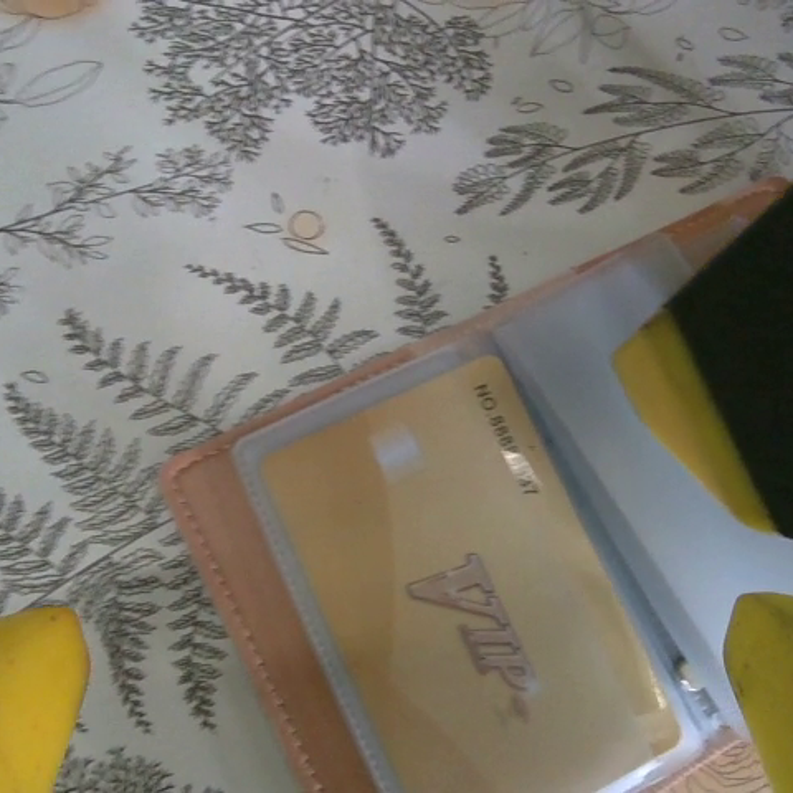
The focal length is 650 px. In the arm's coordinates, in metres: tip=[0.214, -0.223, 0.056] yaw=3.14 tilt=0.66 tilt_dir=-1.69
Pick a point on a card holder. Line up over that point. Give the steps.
Card holder: at (450, 618)
Where the gripper would land: (388, 605)
Offset right in the picture ≈ 0.012 m
Offset up in the picture ≈ -0.003 m
Picture right, in the arm's axes = (cos(yaw), sin(yaw)) = (cos(3.14), sin(3.14)) = (-1.000, 0.002)
Picture up, in the arm's axes = (-sin(yaw), cos(yaw)) = (-0.002, -1.000)
Move = offset right × picture right + offset up × picture up = 0.012 × (-1.000, 0.002) + (-0.003) × (-0.002, -1.000) = (-0.012, 0.003) m
Target = tip + move = (0.214, -0.223) + (-0.012, 0.003) = (0.202, -0.220) m
Length of the move = √((-0.012)² + 0.003²) = 0.012 m
Lined up to begin with (within 0.02 m)? 0.012 < 0.02, so yes
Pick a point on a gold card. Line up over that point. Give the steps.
Gold card: at (494, 656)
Where the gripper would land: (388, 605)
Offset right in the picture ≈ 0.021 m
Offset up in the picture ≈ -0.010 m
Picture right, in the arm's axes = (cos(yaw), sin(yaw)) = (cos(3.14), sin(3.14)) = (-1.000, 0.002)
Picture up, in the arm's axes = (-sin(yaw), cos(yaw)) = (-0.002, -1.000)
Move = offset right × picture right + offset up × picture up = 0.021 × (-1.000, 0.002) + (-0.010) × (-0.002, -1.000) = (-0.021, 0.010) m
Target = tip + move = (0.214, -0.223) + (-0.021, 0.010) = (0.193, -0.213) m
Length of the move = √((-0.021)² + 0.010²) = 0.023 m
Lined up to begin with (within 0.02 m)? 0.023 ≥ 0.02, so no
